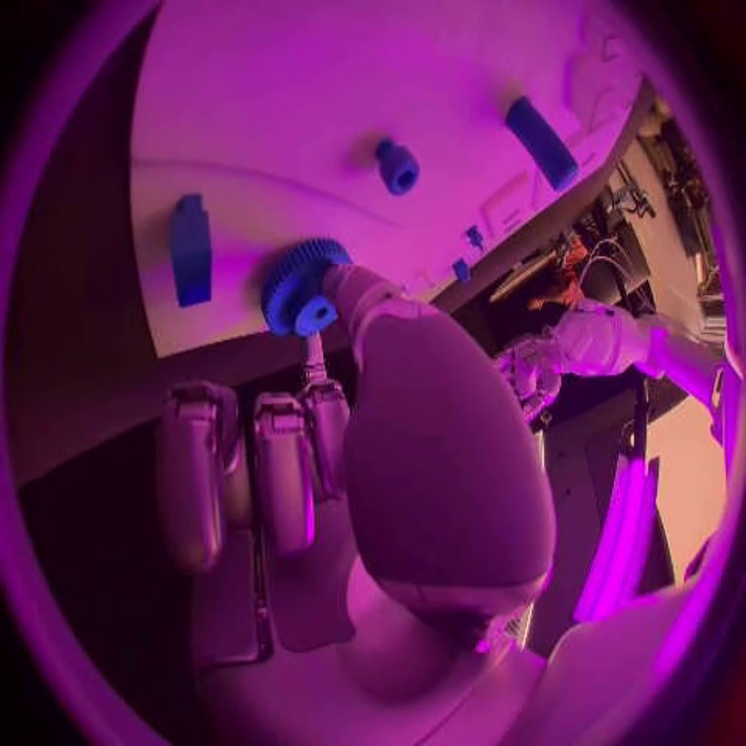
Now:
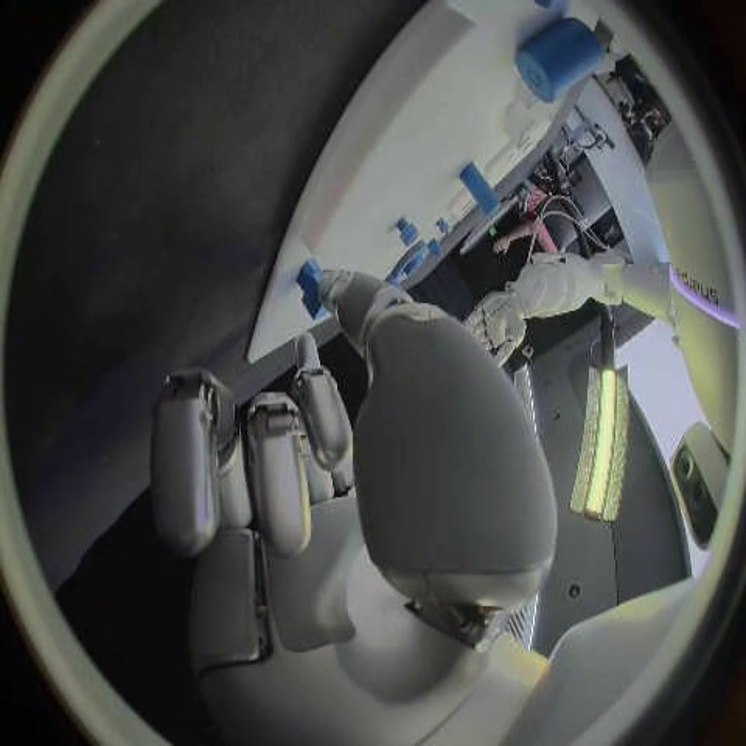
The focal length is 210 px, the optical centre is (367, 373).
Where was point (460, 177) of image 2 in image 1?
[507, 118]
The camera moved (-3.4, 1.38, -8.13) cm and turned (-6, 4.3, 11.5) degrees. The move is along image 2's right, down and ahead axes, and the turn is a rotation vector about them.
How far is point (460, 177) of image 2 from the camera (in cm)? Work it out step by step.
Same point in image 1: (507, 118)
Lens distortion: too large to triangulate
Depth by eye ≈ 13.0 cm
